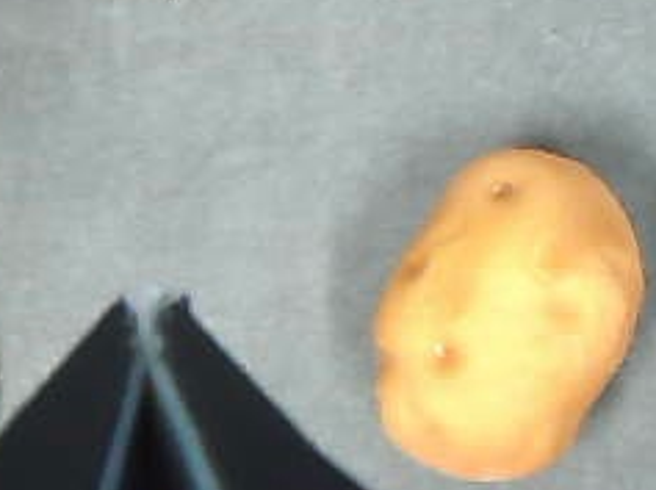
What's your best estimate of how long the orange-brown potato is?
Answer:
9.2 centimeters
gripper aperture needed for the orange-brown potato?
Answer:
6.2 centimeters
